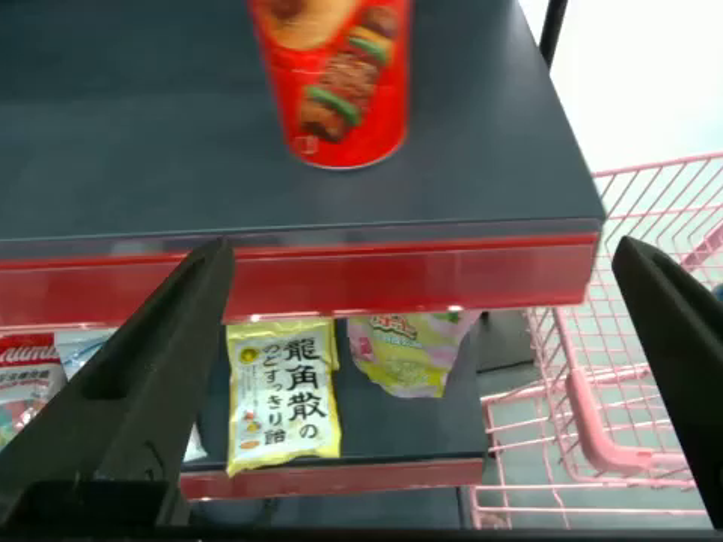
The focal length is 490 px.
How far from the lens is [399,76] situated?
21.4 centimetres

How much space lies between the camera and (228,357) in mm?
609

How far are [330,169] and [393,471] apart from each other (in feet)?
1.33

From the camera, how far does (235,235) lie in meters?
0.22

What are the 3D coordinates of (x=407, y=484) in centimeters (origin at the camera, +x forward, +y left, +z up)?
(54.8, -5.0, -23.7)

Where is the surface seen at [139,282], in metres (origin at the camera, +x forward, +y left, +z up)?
(0.218, 0.096, -0.005)

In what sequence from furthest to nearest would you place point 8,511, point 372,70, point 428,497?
point 428,497 > point 372,70 > point 8,511

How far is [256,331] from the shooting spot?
2.012 ft

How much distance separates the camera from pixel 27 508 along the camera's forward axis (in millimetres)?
63

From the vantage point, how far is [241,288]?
219 mm

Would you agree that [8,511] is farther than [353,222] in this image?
No

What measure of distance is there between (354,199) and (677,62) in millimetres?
2196

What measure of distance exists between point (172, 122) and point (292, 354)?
364 millimetres

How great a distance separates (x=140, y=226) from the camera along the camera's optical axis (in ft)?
0.73

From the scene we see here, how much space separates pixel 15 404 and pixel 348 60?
587 mm

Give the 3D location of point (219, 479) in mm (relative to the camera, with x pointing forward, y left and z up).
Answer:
(533, 152, -222)

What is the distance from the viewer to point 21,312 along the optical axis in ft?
0.74

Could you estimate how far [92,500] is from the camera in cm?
6.4

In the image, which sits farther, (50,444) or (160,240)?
(160,240)

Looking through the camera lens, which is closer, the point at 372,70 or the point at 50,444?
the point at 50,444

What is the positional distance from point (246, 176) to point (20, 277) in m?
0.10

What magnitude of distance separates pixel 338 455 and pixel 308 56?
17.57 inches

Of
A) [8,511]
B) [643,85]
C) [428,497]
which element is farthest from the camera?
[643,85]
